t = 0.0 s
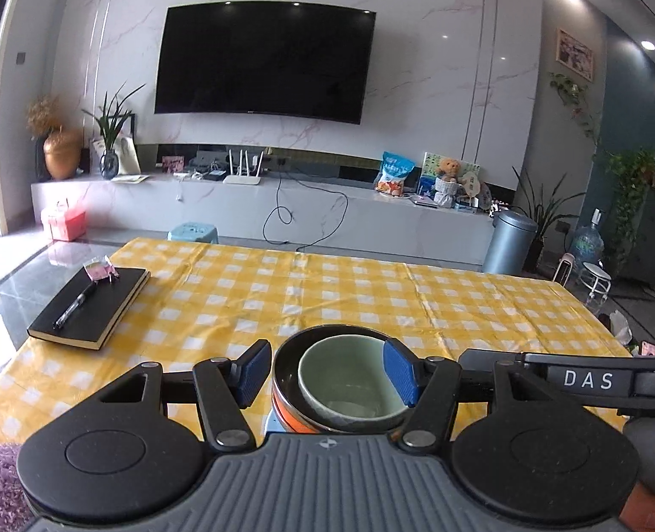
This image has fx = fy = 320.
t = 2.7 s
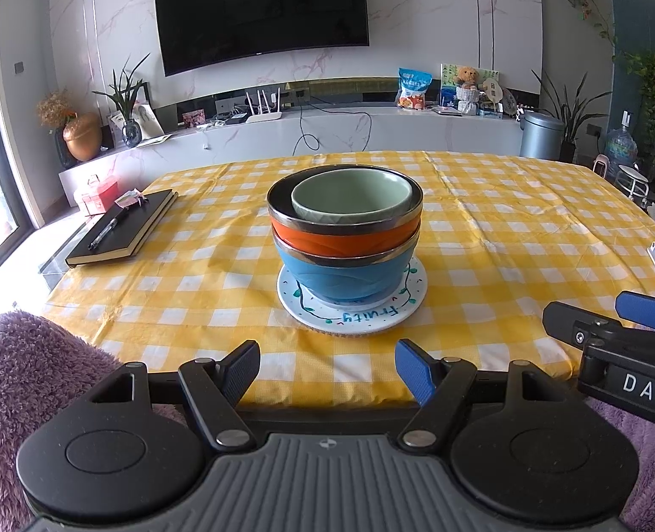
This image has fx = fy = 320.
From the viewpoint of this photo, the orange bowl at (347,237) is 0.21 metres away.
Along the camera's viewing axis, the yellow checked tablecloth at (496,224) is 0.40 metres out.
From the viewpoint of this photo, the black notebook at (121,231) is 0.42 metres away.
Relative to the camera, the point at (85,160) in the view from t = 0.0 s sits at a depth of 1.60 metres.
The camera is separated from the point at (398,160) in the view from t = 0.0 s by 1.74 metres.
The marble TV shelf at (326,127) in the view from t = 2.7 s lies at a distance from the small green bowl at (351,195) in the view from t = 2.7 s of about 1.42 metres.
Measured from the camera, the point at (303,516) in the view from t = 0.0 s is 0.04 metres away.
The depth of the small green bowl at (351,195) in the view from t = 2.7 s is 0.27 metres.
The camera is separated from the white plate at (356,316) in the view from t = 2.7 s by 0.27 metres.
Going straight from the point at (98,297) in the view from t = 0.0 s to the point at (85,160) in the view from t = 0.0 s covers 1.93 metres.
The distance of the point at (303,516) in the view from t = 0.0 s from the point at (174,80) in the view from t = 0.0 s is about 1.94 metres.
